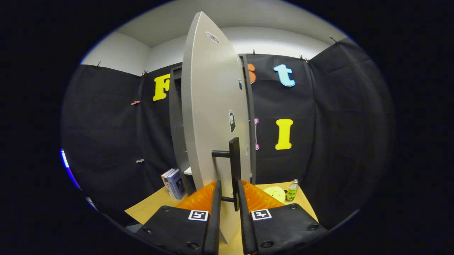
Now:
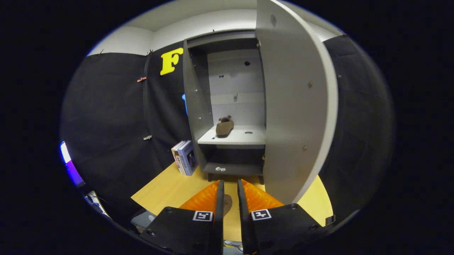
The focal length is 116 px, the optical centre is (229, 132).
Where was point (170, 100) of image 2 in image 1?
[162, 127]
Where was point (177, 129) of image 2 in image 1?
[169, 156]
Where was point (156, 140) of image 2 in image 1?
[148, 164]
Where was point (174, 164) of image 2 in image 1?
[164, 189]
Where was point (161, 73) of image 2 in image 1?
[153, 99]
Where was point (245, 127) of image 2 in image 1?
hidden
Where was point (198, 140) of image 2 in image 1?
[185, 171]
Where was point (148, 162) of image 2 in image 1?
[141, 183]
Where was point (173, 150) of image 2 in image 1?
[163, 177]
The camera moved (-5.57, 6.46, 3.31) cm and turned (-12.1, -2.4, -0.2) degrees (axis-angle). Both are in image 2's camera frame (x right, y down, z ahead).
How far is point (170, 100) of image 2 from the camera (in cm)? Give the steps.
In image 1: (162, 127)
Lens distortion: too large to triangulate
Depth ≈ 86.2 cm
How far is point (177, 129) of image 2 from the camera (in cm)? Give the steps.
In image 1: (169, 156)
Lens distortion: too large to triangulate
Depth ≈ 93.3 cm
